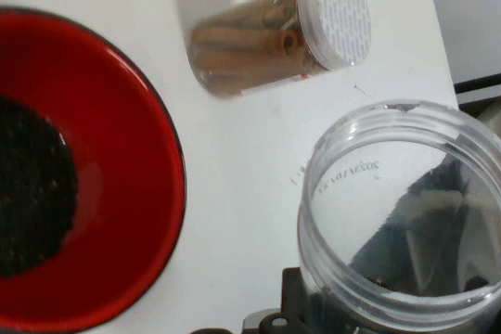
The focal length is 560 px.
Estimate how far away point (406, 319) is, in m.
0.15
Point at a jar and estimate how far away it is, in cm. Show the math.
Position in the image: (263, 42)
Endpoints: (190, 62), (369, 16)
Apparent size = √((369 - 190)² + (62 - 16)²) = 185 px
True size ≈ 13.2 cm
Depth = focal length × true size / apparent size = 560 × 13.2 / 185 = 40.0 cm
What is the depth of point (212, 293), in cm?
41.6
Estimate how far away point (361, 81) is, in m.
0.61
